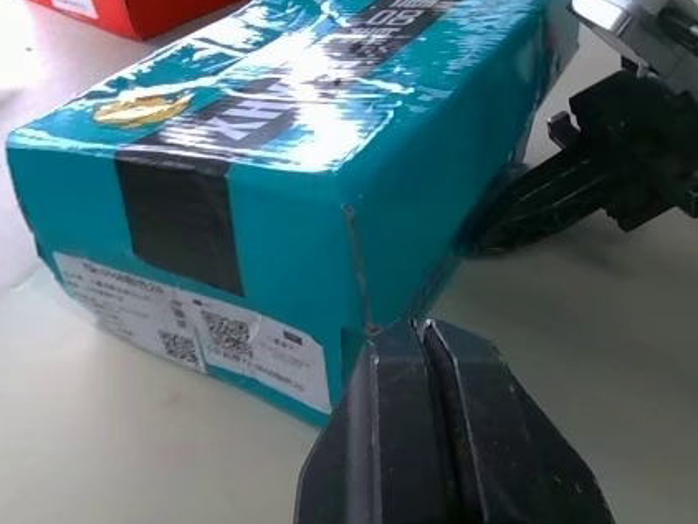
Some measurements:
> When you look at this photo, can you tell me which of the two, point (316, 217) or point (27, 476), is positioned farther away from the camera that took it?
point (27, 476)
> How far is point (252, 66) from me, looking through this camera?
about 24.0 cm
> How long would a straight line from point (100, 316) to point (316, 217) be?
about 12.0 cm
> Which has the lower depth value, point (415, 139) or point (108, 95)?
point (415, 139)
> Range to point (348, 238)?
about 16.8 cm
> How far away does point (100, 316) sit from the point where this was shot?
about 24.6 cm
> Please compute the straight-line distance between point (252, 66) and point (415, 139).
about 8.3 cm
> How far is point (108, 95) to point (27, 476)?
about 13.1 cm
